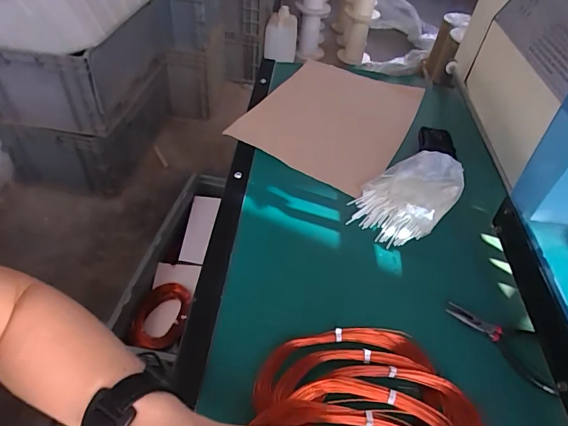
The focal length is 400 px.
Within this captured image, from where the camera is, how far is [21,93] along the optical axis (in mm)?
1326

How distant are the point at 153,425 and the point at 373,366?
0.208m

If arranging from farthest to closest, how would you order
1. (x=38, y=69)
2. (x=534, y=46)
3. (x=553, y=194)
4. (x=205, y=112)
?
(x=205, y=112)
(x=38, y=69)
(x=534, y=46)
(x=553, y=194)

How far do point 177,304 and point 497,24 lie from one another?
959mm

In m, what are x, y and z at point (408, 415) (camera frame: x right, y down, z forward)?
(0.107, 0.174, 0.337)

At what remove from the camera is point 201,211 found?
1.261 m

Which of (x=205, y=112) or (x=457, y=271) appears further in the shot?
(x=205, y=112)

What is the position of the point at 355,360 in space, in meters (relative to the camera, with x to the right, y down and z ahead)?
(0.069, 0.141, 0.377)

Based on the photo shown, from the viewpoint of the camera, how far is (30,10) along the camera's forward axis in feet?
3.727

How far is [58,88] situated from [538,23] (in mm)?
1308

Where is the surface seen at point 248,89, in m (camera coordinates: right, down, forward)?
(-0.206, -0.723, 2.340)

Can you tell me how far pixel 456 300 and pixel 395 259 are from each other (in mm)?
84

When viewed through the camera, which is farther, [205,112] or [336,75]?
[205,112]

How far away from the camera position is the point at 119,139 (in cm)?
148.8

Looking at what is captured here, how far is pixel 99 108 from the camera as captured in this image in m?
1.318

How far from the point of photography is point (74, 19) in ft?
3.833

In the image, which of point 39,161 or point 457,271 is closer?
point 457,271

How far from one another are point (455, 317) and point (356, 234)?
0.153m

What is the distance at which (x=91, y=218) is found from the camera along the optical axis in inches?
63.34

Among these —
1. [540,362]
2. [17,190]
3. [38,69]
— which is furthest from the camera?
[17,190]

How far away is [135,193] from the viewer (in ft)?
5.364

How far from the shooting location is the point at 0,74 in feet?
4.215

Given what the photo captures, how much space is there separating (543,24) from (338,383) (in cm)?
66.2
